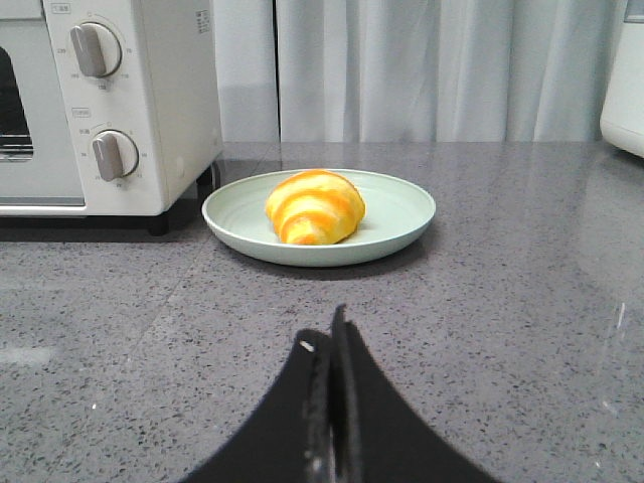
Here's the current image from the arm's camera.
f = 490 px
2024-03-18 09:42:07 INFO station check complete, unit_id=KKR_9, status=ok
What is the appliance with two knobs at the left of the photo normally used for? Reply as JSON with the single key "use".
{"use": "heating or cooking food"}
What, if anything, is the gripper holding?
The gripper isn't holding anything.
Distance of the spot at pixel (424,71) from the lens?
approx. 71.5 cm
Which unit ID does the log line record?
The log line records the unit ID KKR_9.
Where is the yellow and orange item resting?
On the pale green dish
